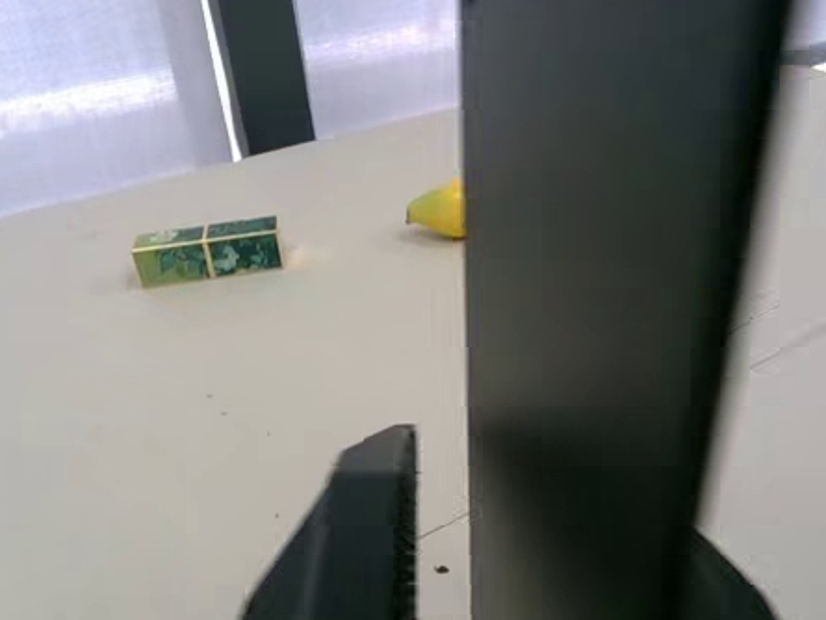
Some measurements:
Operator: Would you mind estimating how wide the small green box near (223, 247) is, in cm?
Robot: 2.6 cm.
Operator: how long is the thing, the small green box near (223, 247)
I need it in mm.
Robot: 71 mm.
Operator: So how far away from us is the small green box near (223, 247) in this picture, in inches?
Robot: 14.3 in.
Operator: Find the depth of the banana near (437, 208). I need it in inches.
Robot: 14.6 in.
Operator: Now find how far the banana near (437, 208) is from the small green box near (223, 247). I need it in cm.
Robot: 10.8 cm.
